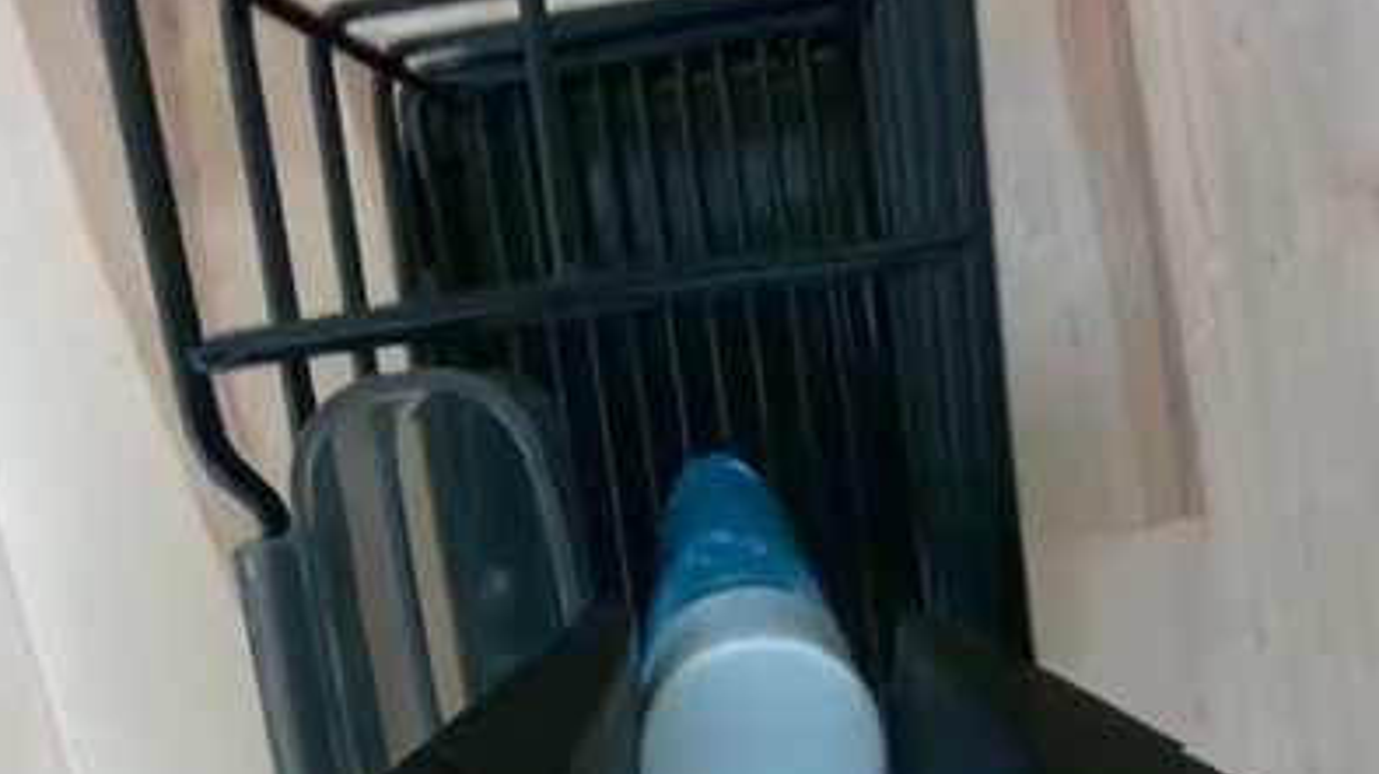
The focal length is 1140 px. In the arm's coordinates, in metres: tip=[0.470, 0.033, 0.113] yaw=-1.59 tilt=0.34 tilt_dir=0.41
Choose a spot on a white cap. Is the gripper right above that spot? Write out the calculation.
White cap: pixel (761, 730)
Spot straight below the gripper: (769, 654)
Error right in the image: about 0.000 m
Error up in the image: about -0.002 m
Image right, in the arm's axes = (cos(yaw), sin(yaw)) = (cos(-1.59), sin(-1.59)) = (-0.019, -1.000)
Image up, in the arm's axes = (-sin(yaw), cos(yaw)) = (1.000, -0.019)
Move = error right * image right + error up * image up = 0.000 * (-0.019, -1.000) + (-0.002) * (1.000, -0.019) = (-0.002, 0.000) m
Goal = tip + move = (0.470, 0.033) + (-0.002, 0.000) = (0.468, 0.033) m
Distance to move = sqrt((-0.002)^2 + 0.000^2) = 0.002 m
Lined up (within 0.02 m)? 0.002 < 0.02, so yes
